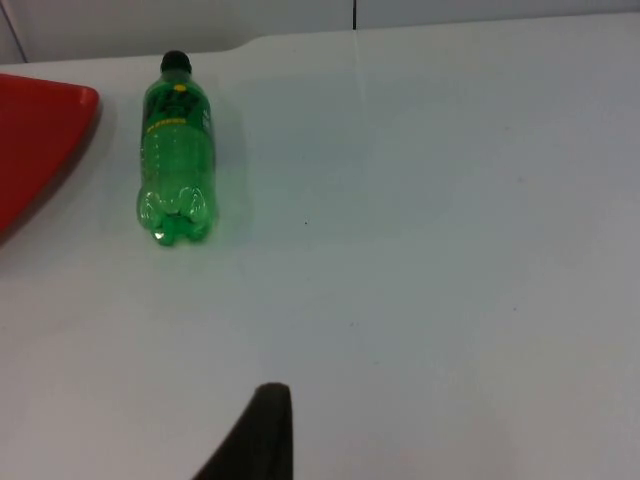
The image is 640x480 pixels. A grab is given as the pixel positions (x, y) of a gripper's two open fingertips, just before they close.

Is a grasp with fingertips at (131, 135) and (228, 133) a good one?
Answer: Yes

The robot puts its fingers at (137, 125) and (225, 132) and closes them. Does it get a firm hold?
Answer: Yes

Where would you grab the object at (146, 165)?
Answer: [[136, 136], [223, 128]]

